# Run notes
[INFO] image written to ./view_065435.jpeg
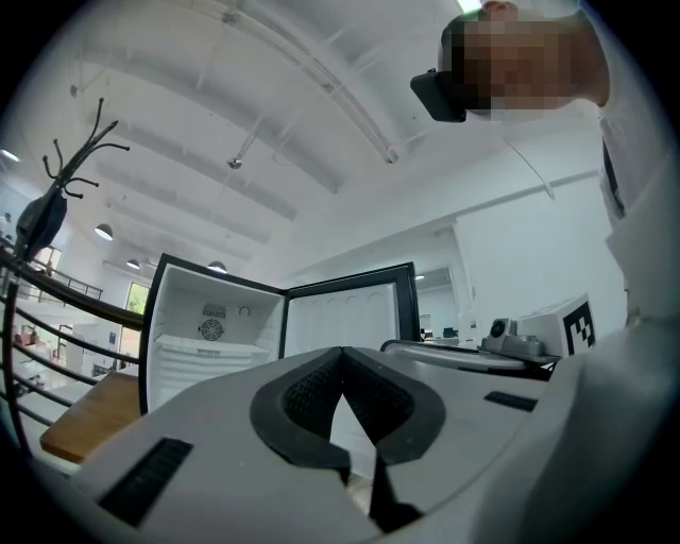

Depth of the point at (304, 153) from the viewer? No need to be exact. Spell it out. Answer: eight feet
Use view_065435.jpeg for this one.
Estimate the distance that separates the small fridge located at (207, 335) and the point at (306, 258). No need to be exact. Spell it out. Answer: ten feet
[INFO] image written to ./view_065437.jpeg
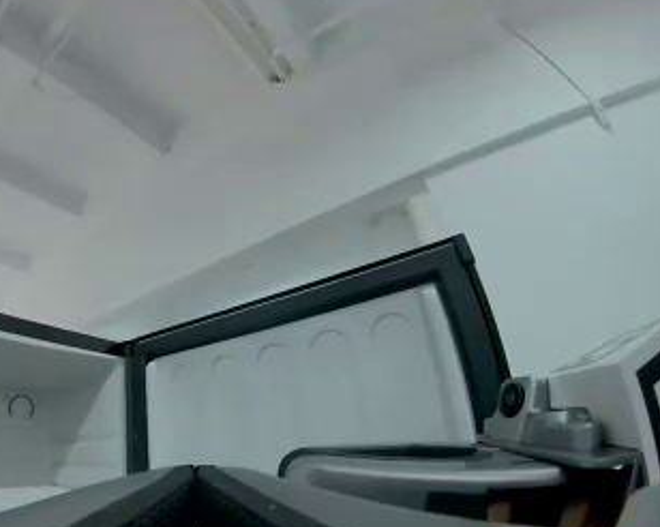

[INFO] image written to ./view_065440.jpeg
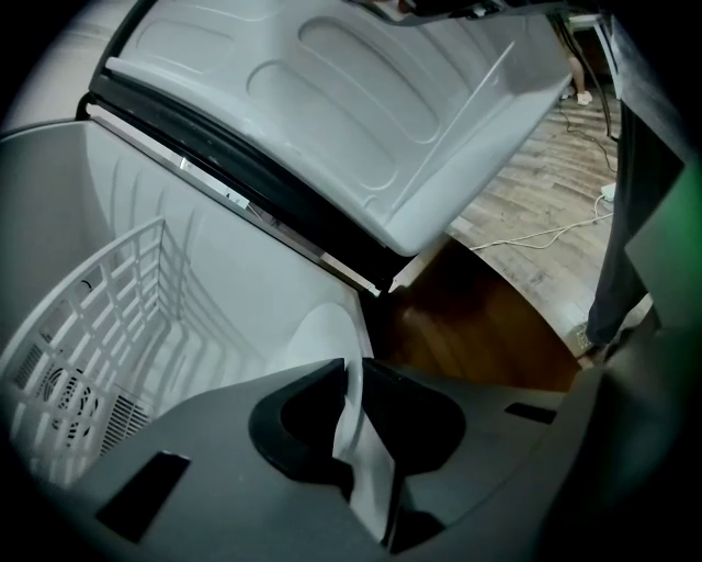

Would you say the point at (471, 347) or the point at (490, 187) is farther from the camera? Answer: the point at (490, 187)
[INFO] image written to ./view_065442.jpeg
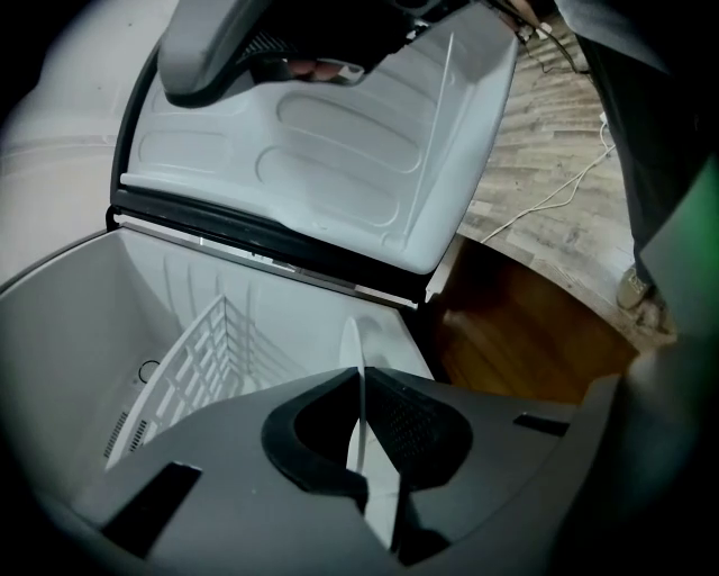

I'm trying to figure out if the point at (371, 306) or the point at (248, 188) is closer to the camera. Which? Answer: the point at (248, 188)
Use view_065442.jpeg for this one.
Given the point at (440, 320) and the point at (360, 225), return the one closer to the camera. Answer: the point at (360, 225)
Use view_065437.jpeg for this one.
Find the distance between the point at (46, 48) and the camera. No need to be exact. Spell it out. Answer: six feet
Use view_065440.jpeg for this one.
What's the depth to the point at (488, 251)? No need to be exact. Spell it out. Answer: three feet
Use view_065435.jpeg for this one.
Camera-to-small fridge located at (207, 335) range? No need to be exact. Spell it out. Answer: two feet
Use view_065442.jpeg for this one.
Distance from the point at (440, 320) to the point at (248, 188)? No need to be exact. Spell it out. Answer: one foot
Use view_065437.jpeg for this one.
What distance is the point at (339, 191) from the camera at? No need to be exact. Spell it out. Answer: nine feet
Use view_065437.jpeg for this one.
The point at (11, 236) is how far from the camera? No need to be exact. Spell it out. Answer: nine feet
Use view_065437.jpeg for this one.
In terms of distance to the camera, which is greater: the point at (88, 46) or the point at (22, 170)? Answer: the point at (22, 170)
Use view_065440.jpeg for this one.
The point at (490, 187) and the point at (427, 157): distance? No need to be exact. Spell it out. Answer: five feet
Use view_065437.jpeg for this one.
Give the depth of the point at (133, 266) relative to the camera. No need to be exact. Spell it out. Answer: nine feet
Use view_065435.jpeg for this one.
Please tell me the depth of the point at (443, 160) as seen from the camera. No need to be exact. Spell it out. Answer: seven feet
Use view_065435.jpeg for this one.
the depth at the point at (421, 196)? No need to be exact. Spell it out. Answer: seven feet
